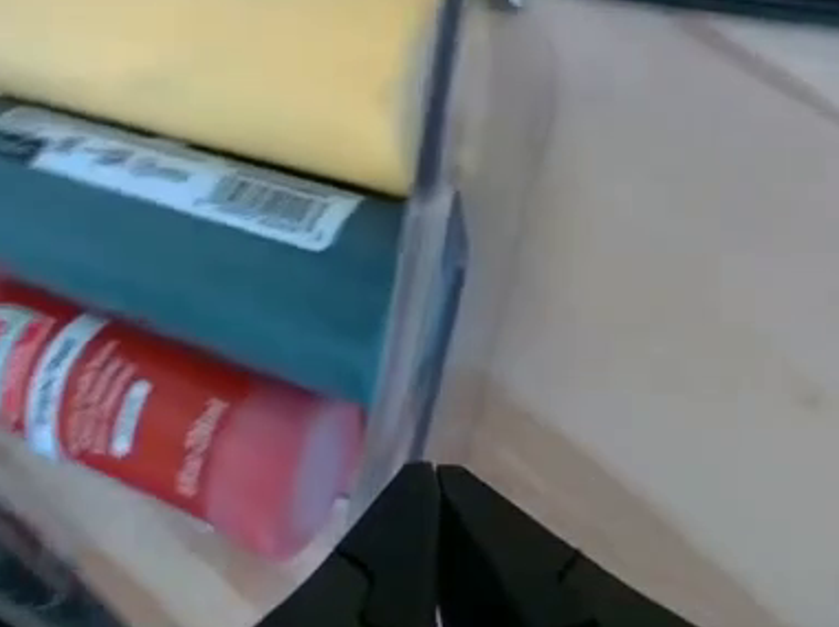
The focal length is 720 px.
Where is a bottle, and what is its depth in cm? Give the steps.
Pixel: (223, 441)
Edges: (79, 463), (132, 325)
Size in pixels = √((132 - 79)² + (463 - 325)²) = 148 px
True size ≈ 4.0 cm
Distance from the camera = focal length · true size / size in pixels = 720 · 4.0 / 148 = 19.5 cm
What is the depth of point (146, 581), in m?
0.277
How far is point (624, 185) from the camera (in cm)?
16.6
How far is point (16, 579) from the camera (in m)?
0.272
